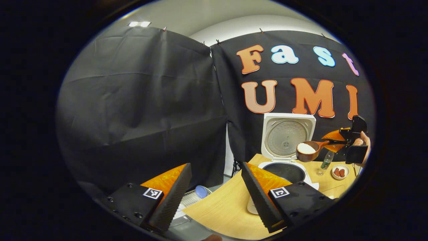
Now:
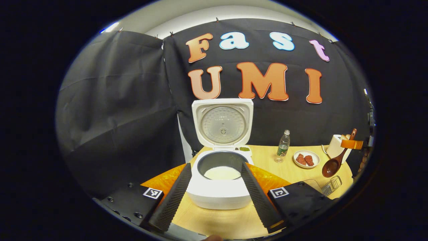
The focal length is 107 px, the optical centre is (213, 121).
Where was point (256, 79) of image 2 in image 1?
[308, 95]
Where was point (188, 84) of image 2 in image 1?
[240, 95]
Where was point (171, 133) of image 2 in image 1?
[219, 141]
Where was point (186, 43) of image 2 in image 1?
[237, 53]
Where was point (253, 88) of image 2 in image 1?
[305, 104]
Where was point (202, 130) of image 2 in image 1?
[267, 142]
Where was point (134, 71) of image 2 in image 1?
[188, 76]
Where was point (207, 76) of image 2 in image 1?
[262, 89]
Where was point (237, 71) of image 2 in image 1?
[291, 87]
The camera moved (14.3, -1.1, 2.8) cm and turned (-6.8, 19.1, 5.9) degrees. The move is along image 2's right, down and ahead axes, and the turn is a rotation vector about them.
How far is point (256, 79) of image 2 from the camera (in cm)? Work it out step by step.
Match in image 1: (308, 95)
Lens distortion: too large to triangulate
Depth by eye ≈ 61.1 cm
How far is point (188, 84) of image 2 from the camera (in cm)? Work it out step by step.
Match in image 1: (240, 95)
Lens distortion: too large to triangulate
Depth by eye ≈ 91.9 cm
